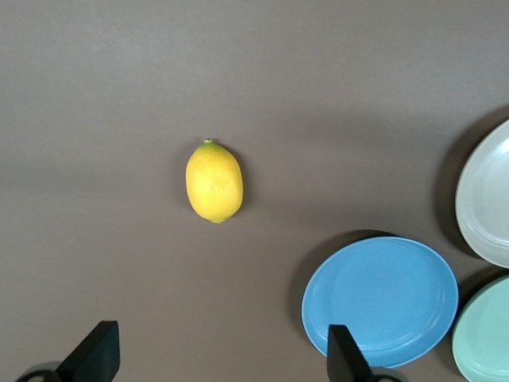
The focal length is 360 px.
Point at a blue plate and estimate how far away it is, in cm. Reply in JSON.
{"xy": [381, 299], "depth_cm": 47.0}
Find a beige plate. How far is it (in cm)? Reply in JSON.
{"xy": [500, 189], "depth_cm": 41.7}
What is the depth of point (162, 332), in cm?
50.5
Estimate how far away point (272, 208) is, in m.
0.443
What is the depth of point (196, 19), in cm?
37.9
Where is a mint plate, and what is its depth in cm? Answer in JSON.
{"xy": [500, 340], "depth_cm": 48.3}
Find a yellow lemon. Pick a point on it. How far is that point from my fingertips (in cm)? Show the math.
Where the fingertips would meet: at (224, 341), depth ≈ 16.4 cm
Yellow lemon: at (213, 180), depth ≈ 37.3 cm
Forward = object depth - fingertip depth = 37.3 - 16.4 = 20.9 cm
Right of the fingertips ≈ -2.4 cm
Down from the fingertips ≈ -9.1 cm
Total distance = sqrt(forward^2 + right^2 + down^2) = sqrt(20.9^2 + (-2.4)^2 + (-9.1)^2) = 22.9 cm
